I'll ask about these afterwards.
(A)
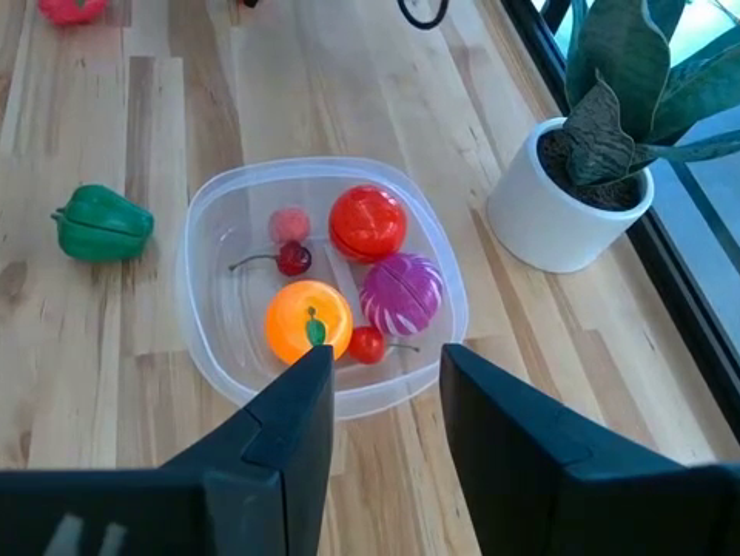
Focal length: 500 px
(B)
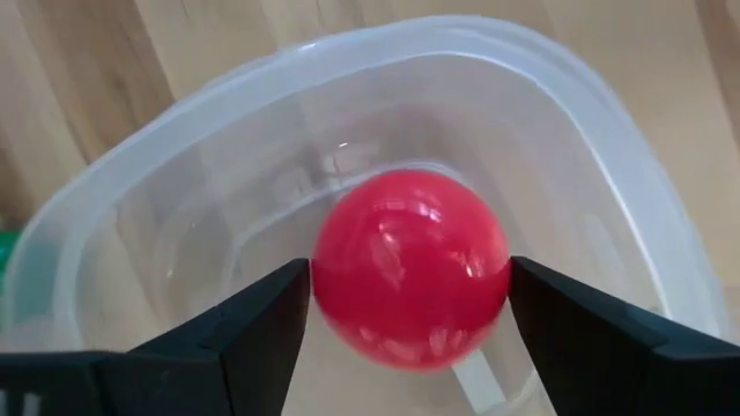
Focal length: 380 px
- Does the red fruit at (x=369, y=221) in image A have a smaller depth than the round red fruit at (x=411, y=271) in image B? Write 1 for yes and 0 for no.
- 0
